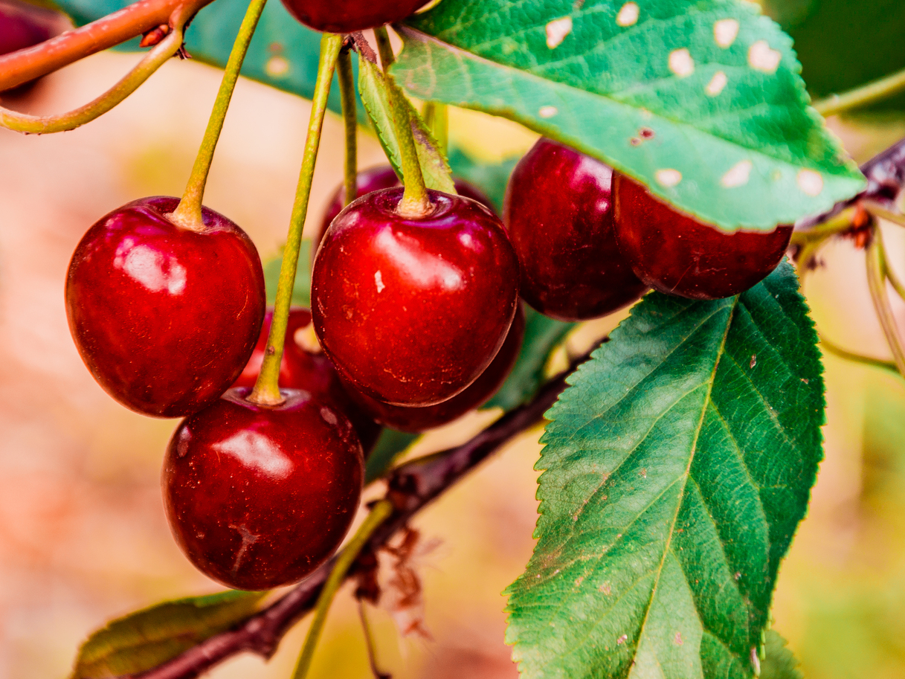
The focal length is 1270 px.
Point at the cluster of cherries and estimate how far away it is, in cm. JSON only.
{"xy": [371, 252], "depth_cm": 12.0}
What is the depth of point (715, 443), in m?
0.14
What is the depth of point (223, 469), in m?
0.13
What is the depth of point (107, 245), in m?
0.12
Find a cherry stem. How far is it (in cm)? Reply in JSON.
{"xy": [297, 220], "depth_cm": 13.0}
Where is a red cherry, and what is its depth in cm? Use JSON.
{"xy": [163, 306], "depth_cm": 12.1}
